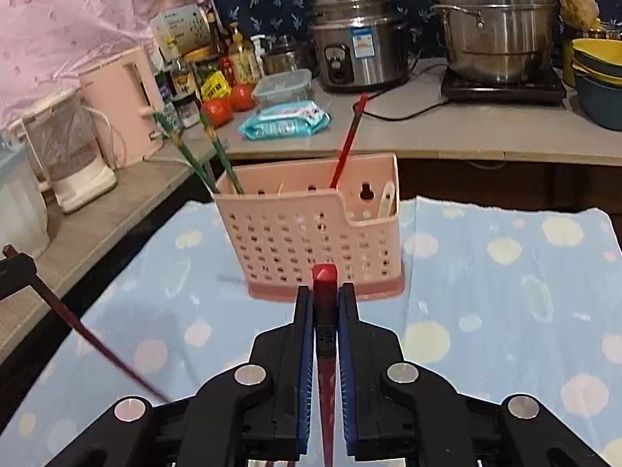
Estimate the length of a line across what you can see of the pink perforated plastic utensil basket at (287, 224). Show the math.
True span ≈ 18.0 cm
Edges: (228, 234), (398, 224)
Span in the image = √((398 - 228)² + (234 - 224)²) = 170 px
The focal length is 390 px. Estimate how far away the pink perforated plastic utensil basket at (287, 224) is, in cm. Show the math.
Distance from the camera = focal length · true span / span in the image = 390 · 18.0 / 170 = 41.3 cm
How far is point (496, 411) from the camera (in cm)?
6.4
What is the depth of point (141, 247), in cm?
63.3
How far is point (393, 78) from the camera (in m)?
0.971
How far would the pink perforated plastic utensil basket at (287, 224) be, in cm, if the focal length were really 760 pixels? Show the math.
Distance from the camera = focal length · true span / span in the image = 760 · 18.0 / 170 = 80.5 cm
